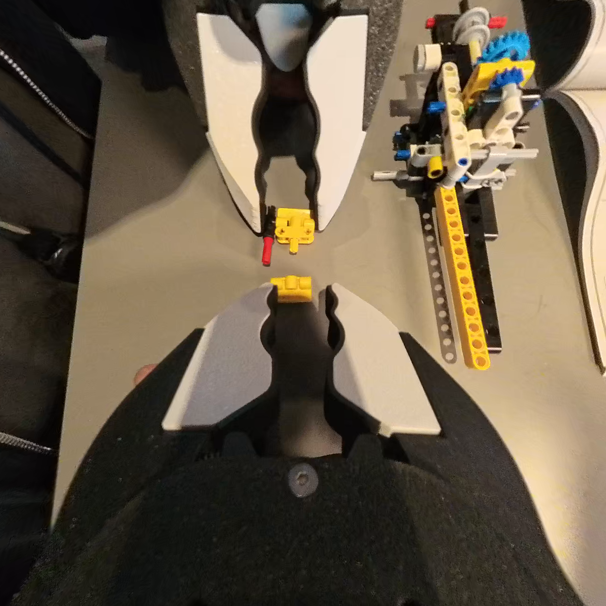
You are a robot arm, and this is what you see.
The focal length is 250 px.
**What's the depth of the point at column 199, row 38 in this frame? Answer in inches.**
4.3 inches

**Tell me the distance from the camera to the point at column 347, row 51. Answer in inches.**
4.4 inches

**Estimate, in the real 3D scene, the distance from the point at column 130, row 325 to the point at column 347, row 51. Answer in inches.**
7.2 inches

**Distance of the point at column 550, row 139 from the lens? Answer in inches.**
6.8 inches

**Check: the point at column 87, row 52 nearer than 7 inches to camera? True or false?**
false

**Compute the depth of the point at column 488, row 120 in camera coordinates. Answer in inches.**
5.0 inches

